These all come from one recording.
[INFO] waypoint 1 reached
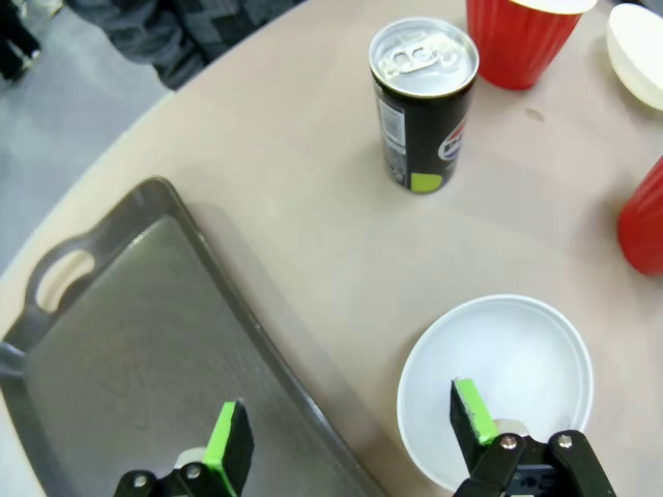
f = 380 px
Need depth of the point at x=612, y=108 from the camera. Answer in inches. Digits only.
10.4

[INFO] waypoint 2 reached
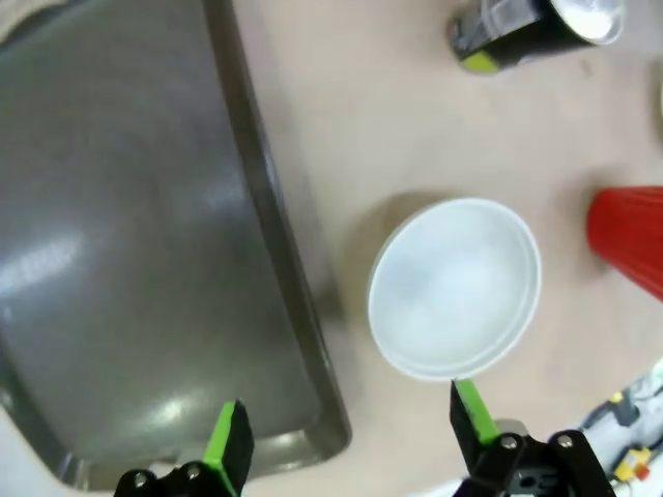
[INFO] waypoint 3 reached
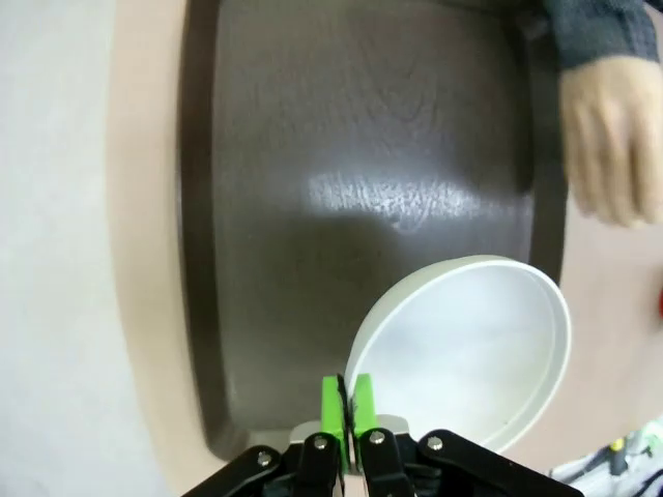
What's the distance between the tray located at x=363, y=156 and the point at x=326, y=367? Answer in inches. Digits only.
6.4

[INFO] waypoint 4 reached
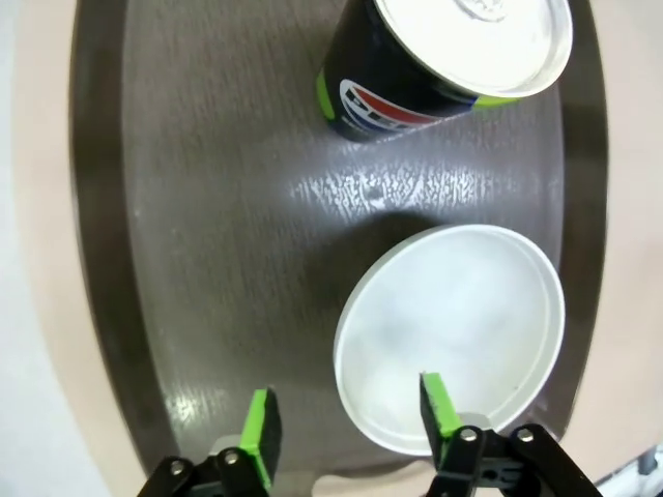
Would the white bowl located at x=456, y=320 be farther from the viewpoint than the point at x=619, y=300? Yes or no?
no

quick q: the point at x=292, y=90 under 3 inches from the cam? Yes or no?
no

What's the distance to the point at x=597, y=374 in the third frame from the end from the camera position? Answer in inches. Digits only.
14.0

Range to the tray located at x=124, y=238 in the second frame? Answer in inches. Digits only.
8.1

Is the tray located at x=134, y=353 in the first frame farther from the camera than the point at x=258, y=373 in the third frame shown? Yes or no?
no

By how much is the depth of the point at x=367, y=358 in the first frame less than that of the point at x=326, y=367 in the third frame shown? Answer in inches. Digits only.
2.1

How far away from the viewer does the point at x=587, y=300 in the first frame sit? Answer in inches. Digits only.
9.2

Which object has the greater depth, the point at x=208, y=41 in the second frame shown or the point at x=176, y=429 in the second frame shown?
point at x=176, y=429 in the second frame shown

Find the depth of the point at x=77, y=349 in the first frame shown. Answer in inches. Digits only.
9.5

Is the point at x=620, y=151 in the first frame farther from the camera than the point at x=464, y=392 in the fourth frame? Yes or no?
yes

